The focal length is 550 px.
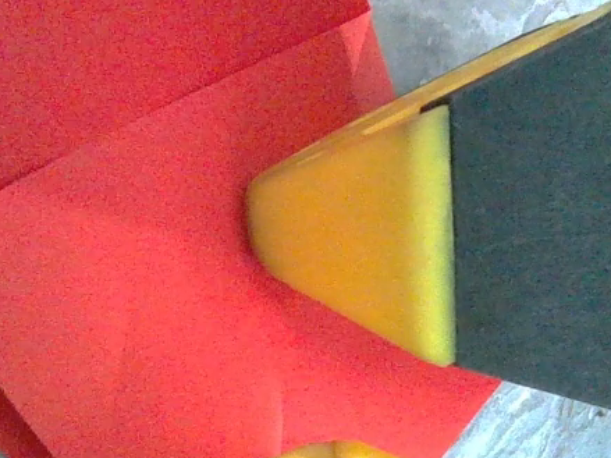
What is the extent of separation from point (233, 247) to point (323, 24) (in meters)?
0.046

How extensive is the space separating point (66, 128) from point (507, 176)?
0.194ft

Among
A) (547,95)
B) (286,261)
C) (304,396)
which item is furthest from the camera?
(304,396)

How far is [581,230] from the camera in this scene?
0.224ft

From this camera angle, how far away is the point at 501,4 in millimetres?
149

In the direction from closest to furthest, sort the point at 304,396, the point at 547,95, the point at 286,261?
the point at 547,95, the point at 286,261, the point at 304,396

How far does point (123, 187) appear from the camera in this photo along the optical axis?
0.270ft

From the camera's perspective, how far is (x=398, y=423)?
0.441ft

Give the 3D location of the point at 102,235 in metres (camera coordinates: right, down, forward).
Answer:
(-0.030, 0.001, 0.080)

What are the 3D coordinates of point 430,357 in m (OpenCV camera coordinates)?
(0.017, 0.018, 0.074)

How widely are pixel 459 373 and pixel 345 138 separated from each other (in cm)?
9.3

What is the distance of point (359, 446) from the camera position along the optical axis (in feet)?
0.279

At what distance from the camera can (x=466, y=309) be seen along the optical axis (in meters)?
0.072

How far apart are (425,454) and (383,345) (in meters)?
0.040

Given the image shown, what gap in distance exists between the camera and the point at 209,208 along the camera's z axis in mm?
92

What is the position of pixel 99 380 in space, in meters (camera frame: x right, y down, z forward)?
(-0.031, 0.023, 0.082)

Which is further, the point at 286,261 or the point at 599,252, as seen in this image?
the point at 286,261

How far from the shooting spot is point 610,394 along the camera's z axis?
0.073 m

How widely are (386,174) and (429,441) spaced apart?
10.1 centimetres

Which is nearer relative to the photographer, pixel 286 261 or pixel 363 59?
pixel 286 261

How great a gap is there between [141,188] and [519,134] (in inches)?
2.13

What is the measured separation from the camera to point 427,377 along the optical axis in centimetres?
14.2

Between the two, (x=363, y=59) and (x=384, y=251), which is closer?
(x=384, y=251)
